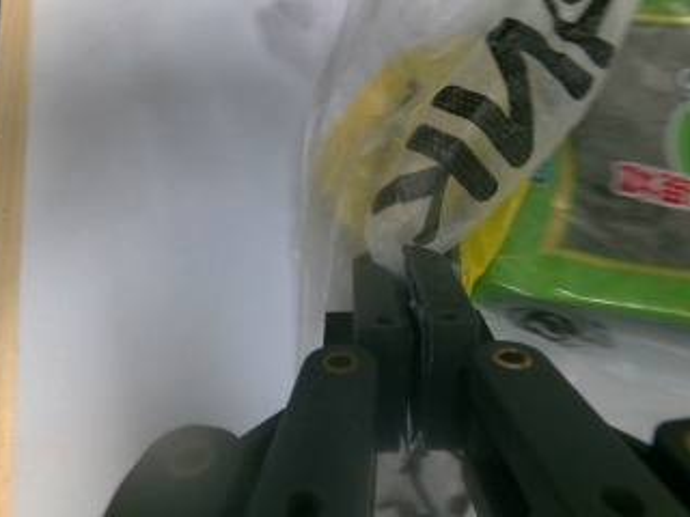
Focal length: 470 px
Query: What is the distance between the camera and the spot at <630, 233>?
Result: 9.7 cm
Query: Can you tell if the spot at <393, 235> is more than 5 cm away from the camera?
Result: yes
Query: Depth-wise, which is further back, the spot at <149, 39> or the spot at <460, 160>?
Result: the spot at <149, 39>
